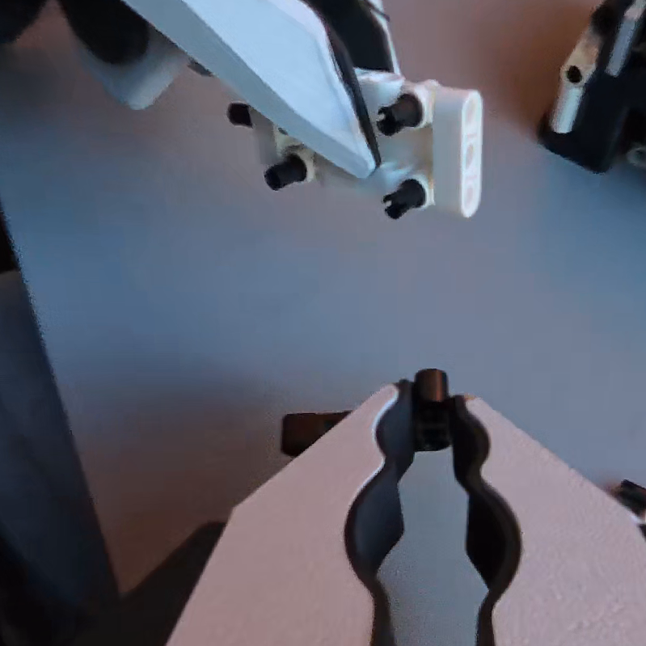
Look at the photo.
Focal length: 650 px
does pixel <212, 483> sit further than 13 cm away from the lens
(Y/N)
Y

